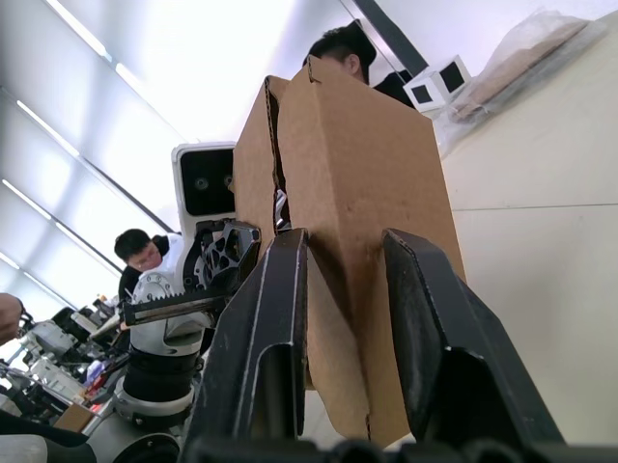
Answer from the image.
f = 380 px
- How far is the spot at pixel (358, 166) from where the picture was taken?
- ~4.2 in
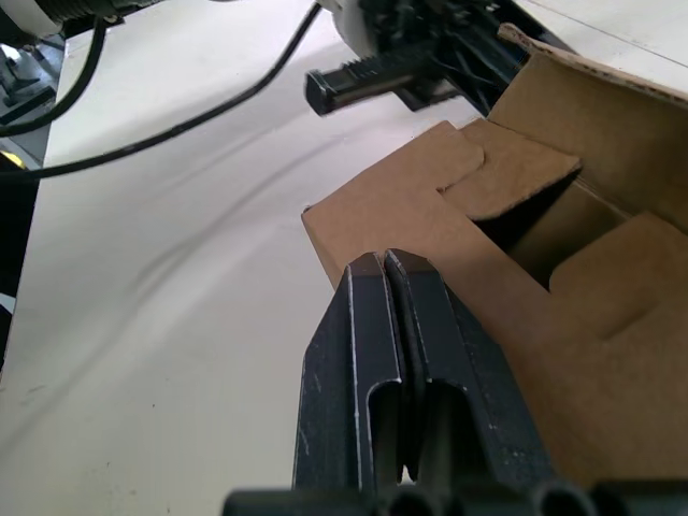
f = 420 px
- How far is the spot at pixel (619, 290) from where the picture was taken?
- ~3.5 in
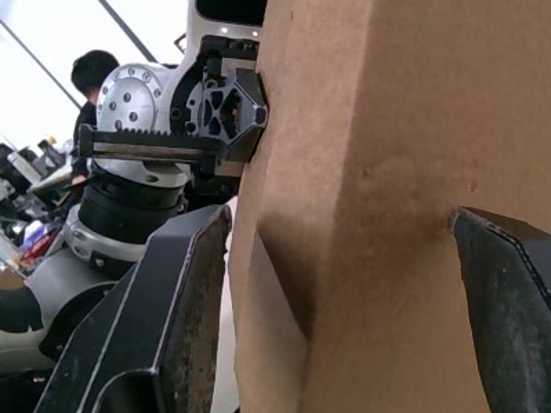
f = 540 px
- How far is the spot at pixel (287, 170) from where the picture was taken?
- ~4.1 in
